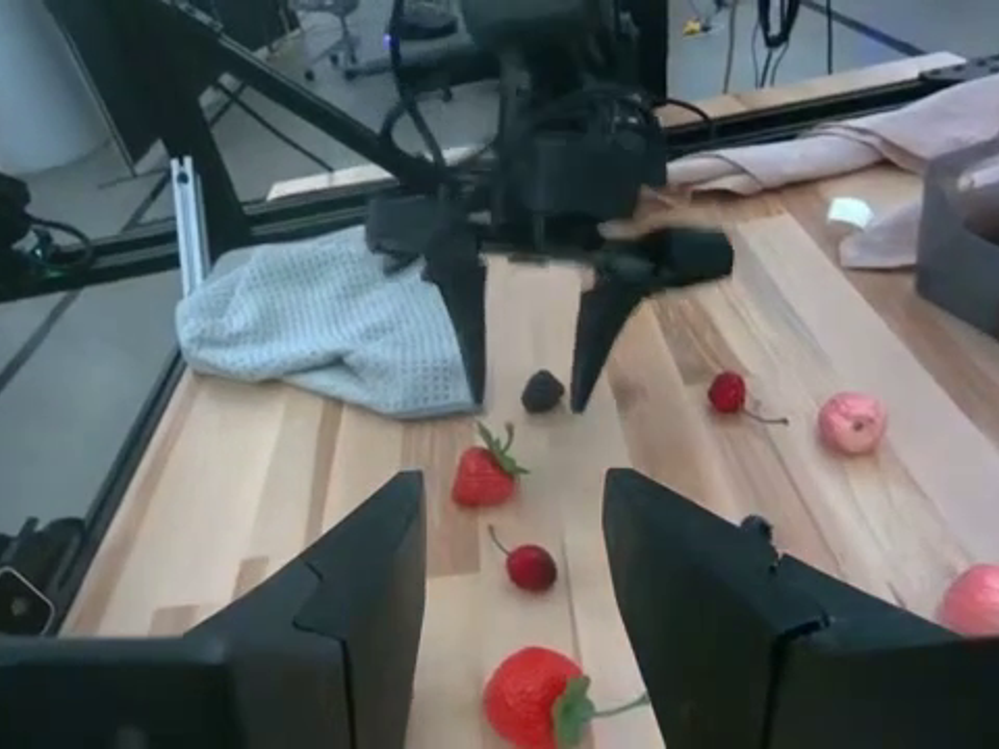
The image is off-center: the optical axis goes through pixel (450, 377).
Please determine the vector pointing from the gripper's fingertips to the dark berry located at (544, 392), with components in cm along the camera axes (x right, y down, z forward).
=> [4.5, -1.1, 30.3]
